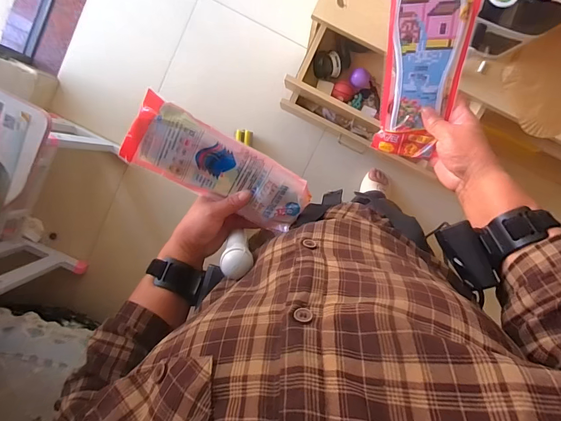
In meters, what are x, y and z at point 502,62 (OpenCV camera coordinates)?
(0.539, -0.360, 0.852)

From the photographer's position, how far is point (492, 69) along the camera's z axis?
2.813 ft

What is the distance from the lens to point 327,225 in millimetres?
356

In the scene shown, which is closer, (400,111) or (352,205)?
(400,111)

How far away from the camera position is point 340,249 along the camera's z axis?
320 mm

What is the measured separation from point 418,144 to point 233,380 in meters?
0.359

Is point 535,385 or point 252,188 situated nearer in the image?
point 535,385

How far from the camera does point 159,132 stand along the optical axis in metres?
0.412

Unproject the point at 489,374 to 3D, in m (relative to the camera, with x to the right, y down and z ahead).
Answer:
(0.107, 0.084, 0.178)

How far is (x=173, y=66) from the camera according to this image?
1.355m

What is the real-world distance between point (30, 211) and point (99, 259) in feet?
1.012

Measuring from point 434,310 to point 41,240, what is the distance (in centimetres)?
159.3

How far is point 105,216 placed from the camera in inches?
55.97

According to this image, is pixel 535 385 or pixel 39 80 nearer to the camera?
pixel 535 385

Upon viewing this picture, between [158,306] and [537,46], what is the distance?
989 mm

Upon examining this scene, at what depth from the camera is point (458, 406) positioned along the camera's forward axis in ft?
0.582

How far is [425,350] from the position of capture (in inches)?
7.61

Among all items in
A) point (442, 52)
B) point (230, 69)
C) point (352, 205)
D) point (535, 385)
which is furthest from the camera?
point (230, 69)

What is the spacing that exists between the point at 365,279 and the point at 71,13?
5.149ft

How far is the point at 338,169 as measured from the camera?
4.250 ft

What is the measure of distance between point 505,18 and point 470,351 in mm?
1015

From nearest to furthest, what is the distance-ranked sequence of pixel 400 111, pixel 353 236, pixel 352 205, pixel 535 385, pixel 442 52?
pixel 535 385
pixel 353 236
pixel 442 52
pixel 400 111
pixel 352 205

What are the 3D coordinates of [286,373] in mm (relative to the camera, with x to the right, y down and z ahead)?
(3, 96, 205)
